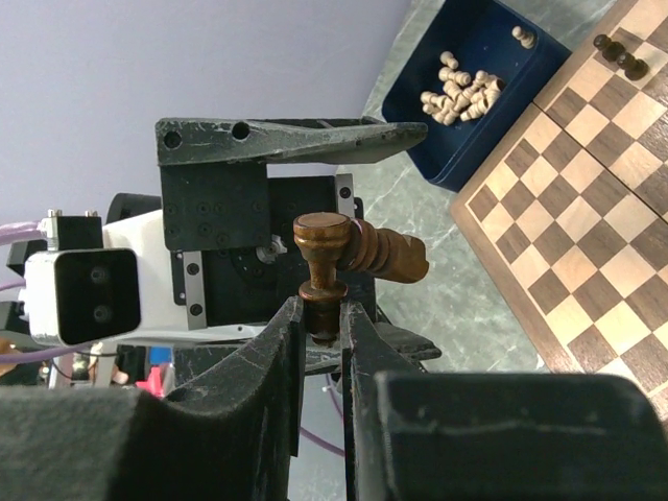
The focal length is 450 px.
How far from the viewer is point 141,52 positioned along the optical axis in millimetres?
631

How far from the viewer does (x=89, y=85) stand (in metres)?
0.63

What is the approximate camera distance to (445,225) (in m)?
0.55

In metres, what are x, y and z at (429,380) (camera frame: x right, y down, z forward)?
(0.007, 0.010, 0.034)

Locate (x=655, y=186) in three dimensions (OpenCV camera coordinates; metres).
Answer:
(0.242, -0.048, 0.331)

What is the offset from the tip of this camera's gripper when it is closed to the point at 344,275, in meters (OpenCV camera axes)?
(0.008, -0.006, 0.079)

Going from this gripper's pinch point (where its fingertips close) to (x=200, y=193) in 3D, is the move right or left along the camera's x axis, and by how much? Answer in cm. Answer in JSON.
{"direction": "left", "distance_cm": 6.0}

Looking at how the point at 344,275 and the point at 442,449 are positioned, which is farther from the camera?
the point at 344,275

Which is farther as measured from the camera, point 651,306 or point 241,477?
point 651,306

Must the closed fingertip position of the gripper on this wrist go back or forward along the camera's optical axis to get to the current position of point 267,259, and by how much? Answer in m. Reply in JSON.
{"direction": "forward", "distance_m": 0.081}

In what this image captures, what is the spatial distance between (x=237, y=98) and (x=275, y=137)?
1.866 ft

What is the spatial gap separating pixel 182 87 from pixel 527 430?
2.391 ft

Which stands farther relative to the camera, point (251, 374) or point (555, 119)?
point (555, 119)

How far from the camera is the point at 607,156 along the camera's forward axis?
367 millimetres

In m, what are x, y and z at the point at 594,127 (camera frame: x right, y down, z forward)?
(0.225, -0.106, 0.381)

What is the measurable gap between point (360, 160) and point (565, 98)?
1.025ft

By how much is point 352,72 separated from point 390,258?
67.1cm

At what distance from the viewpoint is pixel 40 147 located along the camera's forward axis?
2.130 feet

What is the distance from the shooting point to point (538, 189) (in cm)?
42.0

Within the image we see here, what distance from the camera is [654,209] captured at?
329 mm

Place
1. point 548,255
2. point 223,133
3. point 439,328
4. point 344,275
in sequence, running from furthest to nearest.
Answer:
point 439,328 > point 548,255 > point 344,275 > point 223,133

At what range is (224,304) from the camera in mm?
231

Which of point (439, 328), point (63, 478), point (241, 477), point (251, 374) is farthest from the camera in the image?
point (439, 328)

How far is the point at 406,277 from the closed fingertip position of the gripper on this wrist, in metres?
0.03

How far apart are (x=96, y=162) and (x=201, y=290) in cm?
56.4

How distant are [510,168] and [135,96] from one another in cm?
52.7

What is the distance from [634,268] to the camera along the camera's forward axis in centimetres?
33.4
